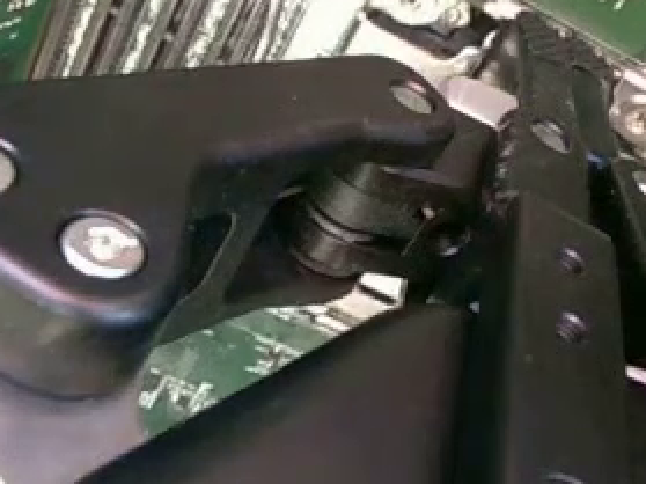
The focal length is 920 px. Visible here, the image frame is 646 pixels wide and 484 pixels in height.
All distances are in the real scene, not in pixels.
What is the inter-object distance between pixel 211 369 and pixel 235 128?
133mm

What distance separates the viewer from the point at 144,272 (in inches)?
2.86

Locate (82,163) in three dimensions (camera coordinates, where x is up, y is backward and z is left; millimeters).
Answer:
(7, -79, 19)

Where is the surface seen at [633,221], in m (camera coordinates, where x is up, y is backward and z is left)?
(0.002, -0.113, -0.039)

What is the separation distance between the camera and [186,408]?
22.7cm

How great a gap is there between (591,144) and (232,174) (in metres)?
0.065

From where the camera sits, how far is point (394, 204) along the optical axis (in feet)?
0.356

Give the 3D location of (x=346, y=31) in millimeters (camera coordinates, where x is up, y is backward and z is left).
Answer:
(39, -169, -4)

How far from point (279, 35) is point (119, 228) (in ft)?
0.320

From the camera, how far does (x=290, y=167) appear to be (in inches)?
3.80

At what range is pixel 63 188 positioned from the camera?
2.98 inches

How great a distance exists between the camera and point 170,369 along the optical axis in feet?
0.722

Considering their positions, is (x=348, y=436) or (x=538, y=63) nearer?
(x=348, y=436)

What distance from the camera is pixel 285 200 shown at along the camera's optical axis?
0.357 ft

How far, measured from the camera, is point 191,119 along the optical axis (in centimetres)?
9.0

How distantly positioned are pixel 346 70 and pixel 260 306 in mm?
30

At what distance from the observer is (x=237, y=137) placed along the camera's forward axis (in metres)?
0.090

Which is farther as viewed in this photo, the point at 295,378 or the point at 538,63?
the point at 538,63
